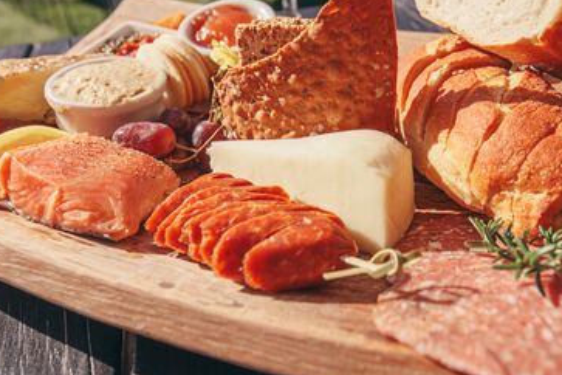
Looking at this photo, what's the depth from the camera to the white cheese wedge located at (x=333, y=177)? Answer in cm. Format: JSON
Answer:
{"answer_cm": 33.4}
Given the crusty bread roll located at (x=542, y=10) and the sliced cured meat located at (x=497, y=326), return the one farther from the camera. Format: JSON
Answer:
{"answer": "crusty bread roll"}
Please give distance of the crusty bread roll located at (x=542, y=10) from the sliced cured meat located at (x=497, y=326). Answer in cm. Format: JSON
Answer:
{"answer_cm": 17.4}
